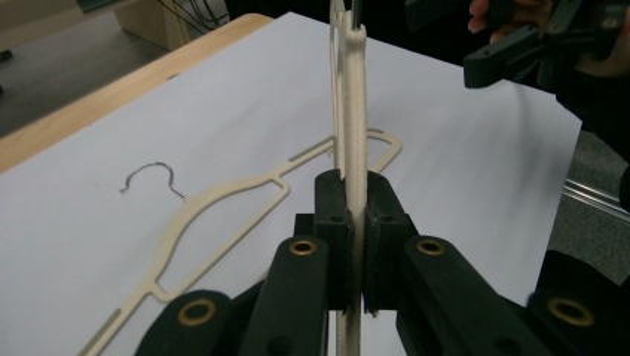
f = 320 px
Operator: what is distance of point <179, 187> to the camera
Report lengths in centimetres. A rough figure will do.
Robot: Roughly 33 cm.
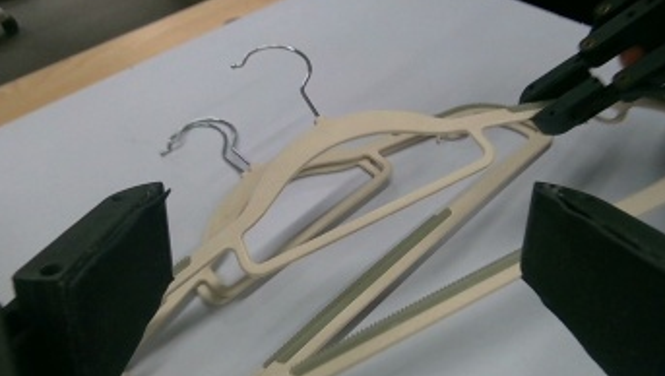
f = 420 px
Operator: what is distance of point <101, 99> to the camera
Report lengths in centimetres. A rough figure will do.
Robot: Roughly 36 cm.
